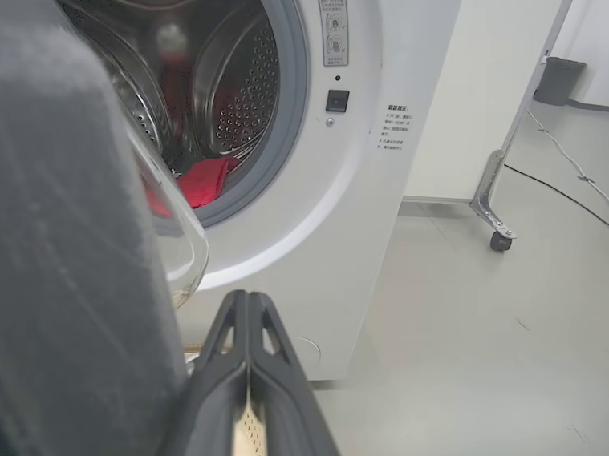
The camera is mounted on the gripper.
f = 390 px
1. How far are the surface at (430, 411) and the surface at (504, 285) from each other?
494 mm
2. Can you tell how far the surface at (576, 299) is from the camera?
1023 mm
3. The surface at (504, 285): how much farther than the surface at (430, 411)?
371 mm
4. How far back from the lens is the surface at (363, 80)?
406 mm
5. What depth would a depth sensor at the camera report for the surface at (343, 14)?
377 mm
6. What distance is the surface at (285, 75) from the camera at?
390 mm
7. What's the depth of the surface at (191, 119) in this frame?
719 mm
